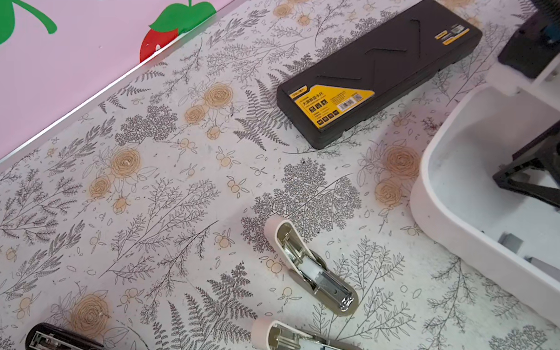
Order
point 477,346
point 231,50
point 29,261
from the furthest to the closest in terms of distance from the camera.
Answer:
point 231,50 > point 29,261 > point 477,346

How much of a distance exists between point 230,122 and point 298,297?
0.215 meters

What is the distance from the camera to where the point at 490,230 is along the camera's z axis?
0.332 metres

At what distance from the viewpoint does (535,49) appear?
261 millimetres

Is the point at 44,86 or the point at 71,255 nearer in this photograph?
the point at 71,255

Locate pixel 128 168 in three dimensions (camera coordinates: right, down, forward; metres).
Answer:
(-0.191, -0.007, 0.367)

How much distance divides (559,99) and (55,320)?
47.1cm

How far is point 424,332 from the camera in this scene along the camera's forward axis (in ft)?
0.954

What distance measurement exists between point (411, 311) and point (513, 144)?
0.204 metres

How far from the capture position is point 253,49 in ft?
1.506

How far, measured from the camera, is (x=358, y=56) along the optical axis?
412 mm

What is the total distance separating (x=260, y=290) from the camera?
0.995 feet

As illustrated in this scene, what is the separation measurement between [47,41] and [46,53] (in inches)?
0.59

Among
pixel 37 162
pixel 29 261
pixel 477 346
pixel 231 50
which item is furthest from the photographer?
pixel 231 50

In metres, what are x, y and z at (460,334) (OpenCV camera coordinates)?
(0.153, 0.131, 0.291)

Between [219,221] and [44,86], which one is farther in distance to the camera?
[44,86]

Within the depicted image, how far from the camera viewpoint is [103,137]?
389 millimetres

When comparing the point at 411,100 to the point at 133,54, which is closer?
the point at 411,100

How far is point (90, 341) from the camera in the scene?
0.888 ft

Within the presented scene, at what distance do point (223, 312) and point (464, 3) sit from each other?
1.653 ft

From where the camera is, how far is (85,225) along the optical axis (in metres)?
0.332

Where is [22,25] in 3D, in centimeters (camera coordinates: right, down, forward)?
(-30.6, -16.6, 33.6)

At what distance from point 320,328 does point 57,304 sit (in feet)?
0.885
